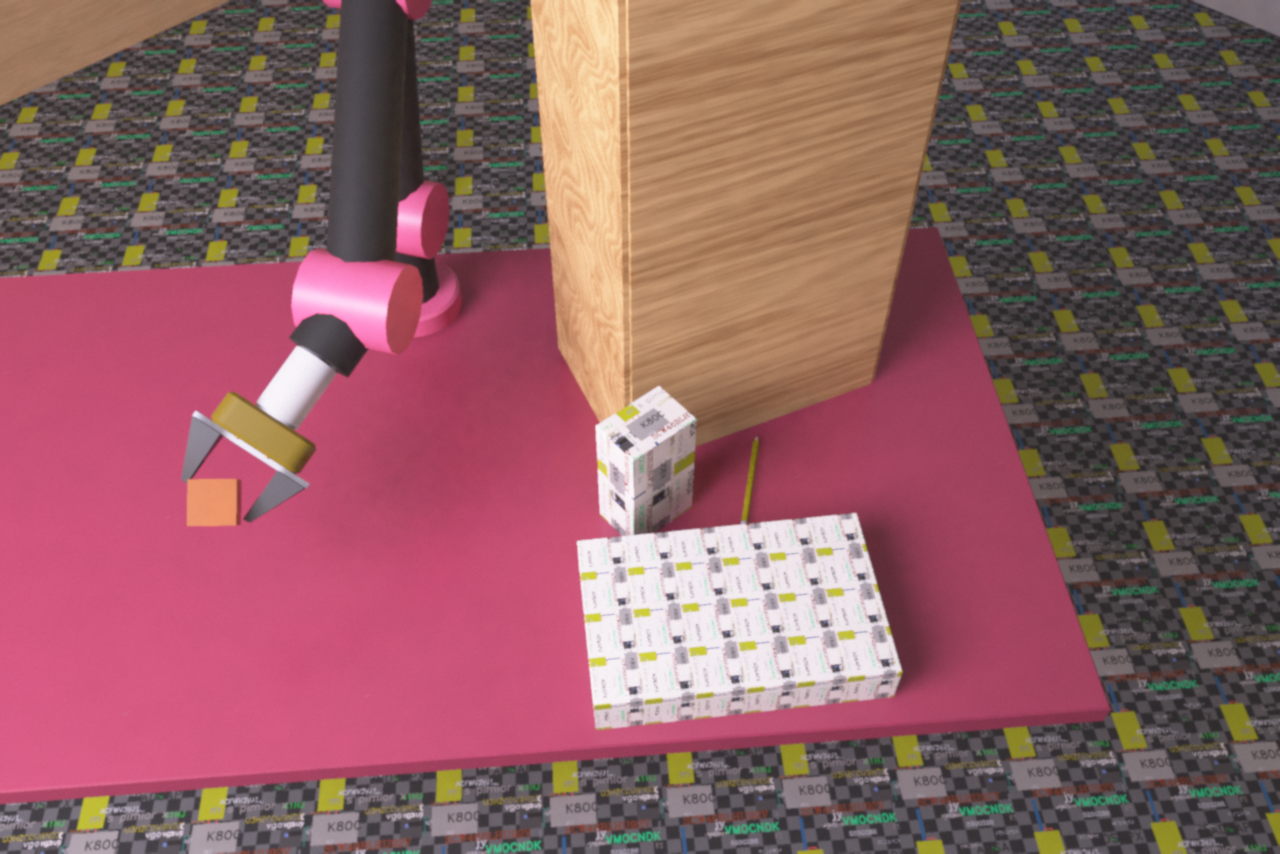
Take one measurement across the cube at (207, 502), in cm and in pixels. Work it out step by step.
True span: about 4.9 cm
Opposite edges: (187, 502), (240, 502)
Span in pixels = 240 - 187 = 53 px
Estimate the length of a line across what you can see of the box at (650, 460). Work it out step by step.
True span: about 10.3 cm
Opposite edges: (598, 463), (693, 458)
Span in pixels = sqrt((693 - 598)^2 + (463 - 458)^2) = 95 px
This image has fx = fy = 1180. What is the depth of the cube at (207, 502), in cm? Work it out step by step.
Depth = focal length * true span / span in pixels = 1180 * 4.9 / 53 = 109.1 cm
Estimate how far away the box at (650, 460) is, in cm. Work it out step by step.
Depth = focal length * true span / span in pixels = 1180 * 10.3 / 95 = 127.9 cm
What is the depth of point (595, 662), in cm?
116.5
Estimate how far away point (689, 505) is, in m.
1.34
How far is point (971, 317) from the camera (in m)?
2.74
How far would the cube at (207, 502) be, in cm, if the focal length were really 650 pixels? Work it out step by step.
Depth = focal length * true span / span in pixels = 650 * 4.9 / 53 = 60.1 cm
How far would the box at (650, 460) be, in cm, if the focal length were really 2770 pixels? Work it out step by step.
Depth = focal length * true span / span in pixels = 2770 * 10.3 / 95 = 300.3 cm
